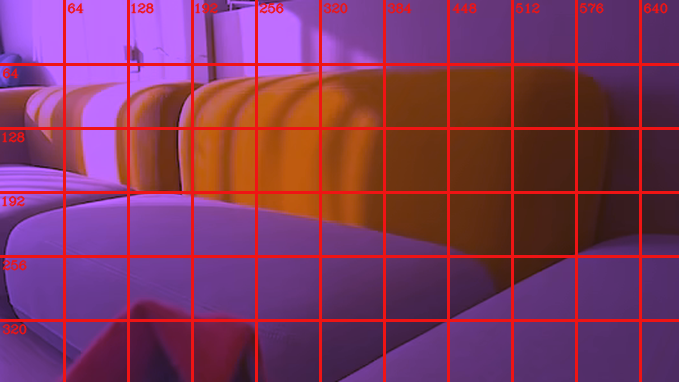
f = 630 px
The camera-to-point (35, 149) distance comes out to 2.71 metres.
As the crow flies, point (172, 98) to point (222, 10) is 0.49 metres.
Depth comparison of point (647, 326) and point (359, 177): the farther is point (359, 177).
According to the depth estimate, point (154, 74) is 2.60 metres from the camera.
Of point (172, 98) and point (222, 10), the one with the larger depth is point (222, 10).
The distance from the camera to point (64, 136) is 2.49 metres.
